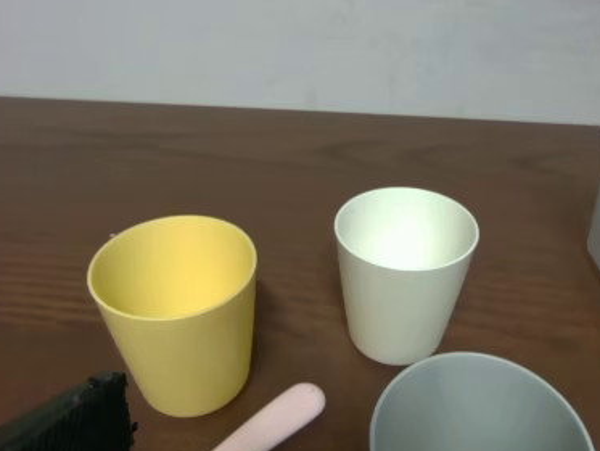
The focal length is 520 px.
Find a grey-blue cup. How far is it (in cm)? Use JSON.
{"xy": [478, 434], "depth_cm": 21.9}
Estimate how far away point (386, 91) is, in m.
0.584
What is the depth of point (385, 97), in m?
0.589
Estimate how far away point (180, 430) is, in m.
0.265
